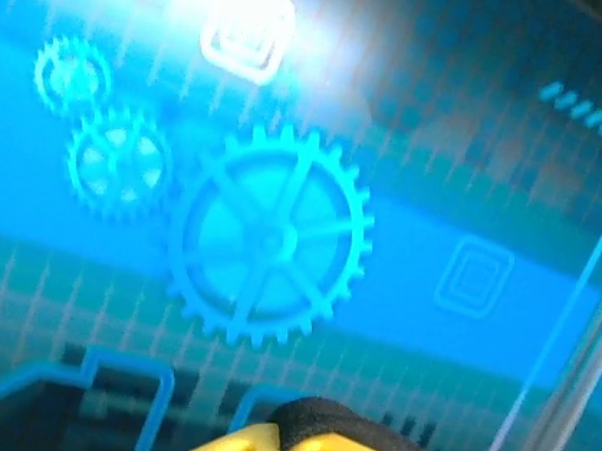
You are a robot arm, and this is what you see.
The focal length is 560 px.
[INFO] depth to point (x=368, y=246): 759 mm.
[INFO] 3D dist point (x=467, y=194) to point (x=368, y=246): 163 mm.
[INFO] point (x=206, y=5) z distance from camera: 607 mm.
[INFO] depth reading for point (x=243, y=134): 658 mm.
